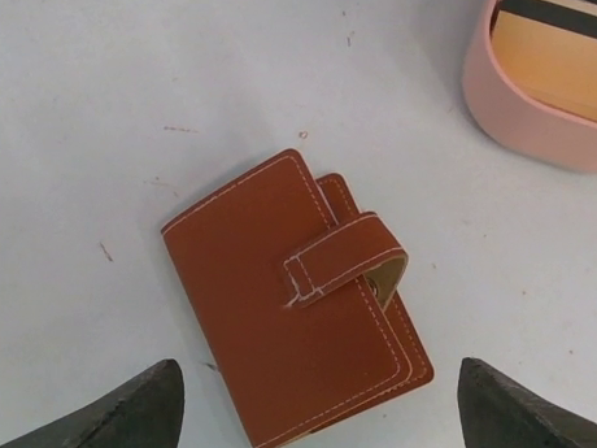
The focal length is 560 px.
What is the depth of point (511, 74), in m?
0.247
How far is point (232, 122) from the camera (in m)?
0.262
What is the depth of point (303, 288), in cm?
21.0
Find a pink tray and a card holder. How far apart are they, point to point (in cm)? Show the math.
Pink tray: at (550, 135), depth ~ 23.7 cm
Card holder: at (290, 260), depth ~ 21.3 cm
Gap across the image ~ 12.3 cm
Depth gap = 23.7 - 21.3 = 2.4 cm
Straight-line distance = sqrt(gap across the image**2 + depth gap**2) = sqrt(12.3**2 + 2.4**2) = 12.5 cm
